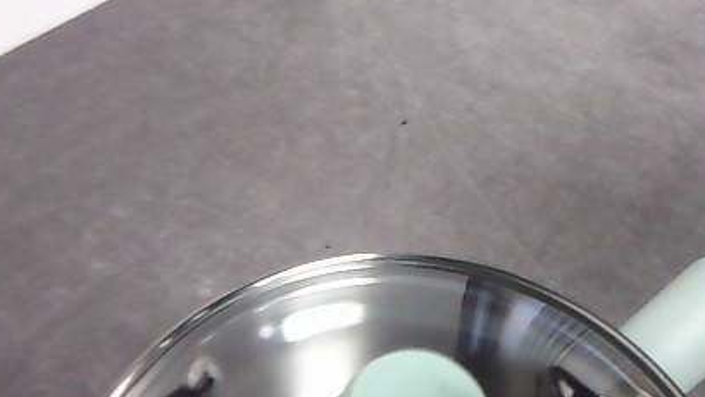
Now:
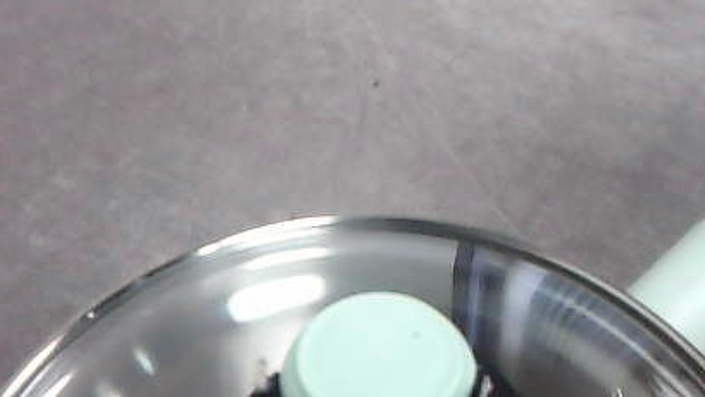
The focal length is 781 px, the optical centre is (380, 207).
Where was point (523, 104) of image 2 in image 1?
[540, 142]
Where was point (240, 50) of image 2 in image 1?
[278, 91]
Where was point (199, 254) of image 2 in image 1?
[256, 277]
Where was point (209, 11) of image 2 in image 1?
[250, 54]
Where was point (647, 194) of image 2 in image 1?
[655, 227]
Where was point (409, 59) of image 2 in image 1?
[434, 99]
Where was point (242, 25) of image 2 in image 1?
[280, 67]
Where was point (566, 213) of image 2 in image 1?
[579, 244]
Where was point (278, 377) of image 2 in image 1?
moved
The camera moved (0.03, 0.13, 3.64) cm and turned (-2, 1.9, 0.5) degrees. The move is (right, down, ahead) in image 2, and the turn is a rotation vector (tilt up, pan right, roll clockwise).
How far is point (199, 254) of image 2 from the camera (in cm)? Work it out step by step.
Same point in image 1: (256, 277)
Lens distortion: small
Without the rotation = (256, 277) rotated by (2, -1.9, -0.5) degrees = (230, 251)
Disparity in x = 230 - 199 = 31 px
Pixels from centre = 230 - 380 = -150 px
Depth = (focal length * move right - pixels from centre * move ahead) / disparity = (781 * 0.03 - (-150) * 3.64) / 31 = (23.43 - (-546)) / 31 = 569.43 / 31 = 18.4 cm
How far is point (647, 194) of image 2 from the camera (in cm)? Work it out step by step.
Same point in image 1: (655, 227)
Lens distortion: small
Without the rotation = (655, 227) rotated by (2, -1.9, -0.5) degrees = (626, 197)
Disparity in x = 626 - 647 = -21 px
Pixels from centre = 626 - 380 = 246 px
Depth = (focal length * move right - pixels from centre * move ahead) / disparity = (781 * 0.03 - 246 * 3.64) / (-21) = (23.43 - 895.44) / (-21) = -872.01 / (-21) = 41.5 cm
